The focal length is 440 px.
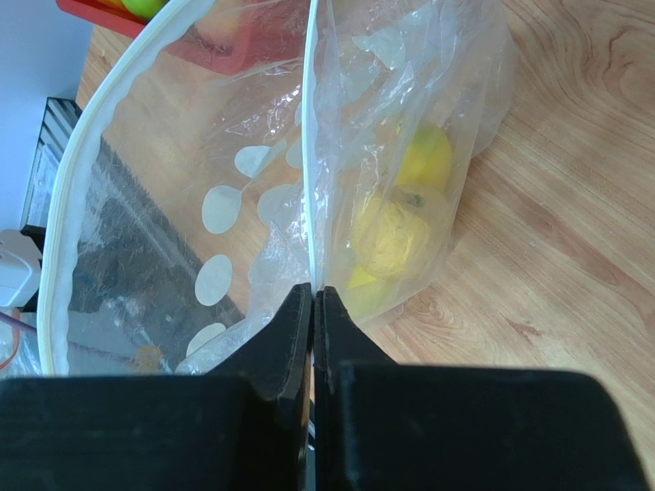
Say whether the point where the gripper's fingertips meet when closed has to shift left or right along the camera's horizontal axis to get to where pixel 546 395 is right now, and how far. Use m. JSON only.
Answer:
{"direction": "right", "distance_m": 0.022}

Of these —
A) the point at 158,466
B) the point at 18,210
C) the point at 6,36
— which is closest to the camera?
the point at 158,466

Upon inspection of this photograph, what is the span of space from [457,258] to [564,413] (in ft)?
0.993

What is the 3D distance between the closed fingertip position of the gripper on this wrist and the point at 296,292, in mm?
14

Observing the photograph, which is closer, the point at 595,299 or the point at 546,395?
the point at 546,395

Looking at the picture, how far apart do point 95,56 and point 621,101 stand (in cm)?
57.9

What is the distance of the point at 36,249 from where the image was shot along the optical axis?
418 mm

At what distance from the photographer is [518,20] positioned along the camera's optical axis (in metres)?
0.278

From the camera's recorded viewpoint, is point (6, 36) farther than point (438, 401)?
Yes

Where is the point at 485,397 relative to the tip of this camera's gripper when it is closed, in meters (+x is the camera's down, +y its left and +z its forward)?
(-0.005, -0.018, -0.116)

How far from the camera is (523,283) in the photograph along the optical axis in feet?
0.990

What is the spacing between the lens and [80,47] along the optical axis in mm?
613

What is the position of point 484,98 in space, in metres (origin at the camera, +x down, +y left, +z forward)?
(-0.094, -0.100, 0.283)

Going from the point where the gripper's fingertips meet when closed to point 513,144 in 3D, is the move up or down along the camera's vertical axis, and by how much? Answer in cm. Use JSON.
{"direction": "up", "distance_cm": 8.3}

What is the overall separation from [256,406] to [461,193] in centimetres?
29.6

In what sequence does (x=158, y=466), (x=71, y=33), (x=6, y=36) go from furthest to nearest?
(x=71, y=33), (x=6, y=36), (x=158, y=466)

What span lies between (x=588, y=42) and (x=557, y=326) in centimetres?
17.6

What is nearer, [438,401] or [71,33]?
[438,401]

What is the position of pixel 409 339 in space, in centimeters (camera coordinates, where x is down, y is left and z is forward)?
(7.6, -6.6, 35.8)

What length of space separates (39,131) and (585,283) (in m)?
0.746

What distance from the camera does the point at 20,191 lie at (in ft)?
2.326

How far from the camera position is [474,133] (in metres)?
0.291

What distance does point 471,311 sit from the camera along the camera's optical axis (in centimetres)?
32.5

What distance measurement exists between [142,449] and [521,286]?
1.011 feet

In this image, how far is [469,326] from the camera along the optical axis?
328 millimetres

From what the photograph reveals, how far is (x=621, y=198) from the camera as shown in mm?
263

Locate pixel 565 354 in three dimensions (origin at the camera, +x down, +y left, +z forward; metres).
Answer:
(0.072, -0.156, 0.293)
